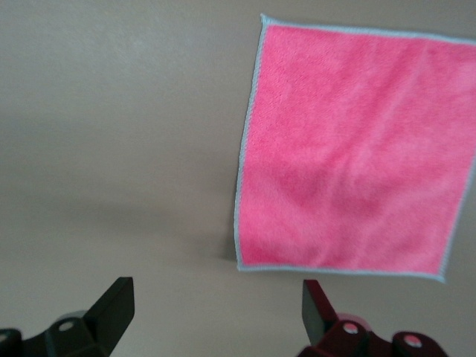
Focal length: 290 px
sideways offset of the towel @ <359, 141> from fingertips (cm; positive means right):
12.7
gripper advance to level with the towel @ <359, 141> (cm):
12.1
